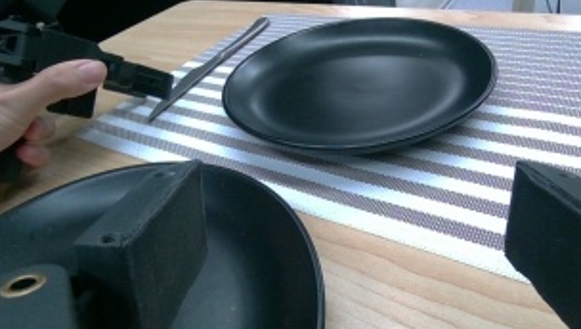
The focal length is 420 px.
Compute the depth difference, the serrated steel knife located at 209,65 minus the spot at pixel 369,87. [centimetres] In this image, the serrated steel knife located at 209,65 is behind the spot at pixel 369,87 by roughly 10.3 centimetres.
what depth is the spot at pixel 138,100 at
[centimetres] Along the camera's viewing axis, the spot at pixel 138,100 is 41.4 centimetres out.
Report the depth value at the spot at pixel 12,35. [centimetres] The distance between the lens and the spot at pixel 12,35 is 27.9 centimetres.
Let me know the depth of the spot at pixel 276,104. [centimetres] Seen from the camera, the spot at pixel 276,104 lies at a depth of 34.1 centimetres.
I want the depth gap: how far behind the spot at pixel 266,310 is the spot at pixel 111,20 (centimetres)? Taking the spot at pixel 266,310 as the reference, the spot at pixel 111,20 is farther away by 109.9 centimetres.
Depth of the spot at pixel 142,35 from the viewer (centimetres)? From the viewpoint of this photo, the spot at pixel 142,35 is 57.1 centimetres away.
